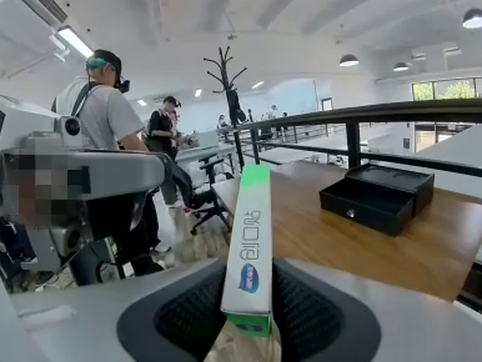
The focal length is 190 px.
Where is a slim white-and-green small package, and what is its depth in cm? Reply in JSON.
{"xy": [246, 303], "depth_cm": 7.8}
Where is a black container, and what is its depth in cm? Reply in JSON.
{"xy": [356, 206], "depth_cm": 43.1}
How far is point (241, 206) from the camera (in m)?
0.121
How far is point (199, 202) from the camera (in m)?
1.877
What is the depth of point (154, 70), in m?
3.848
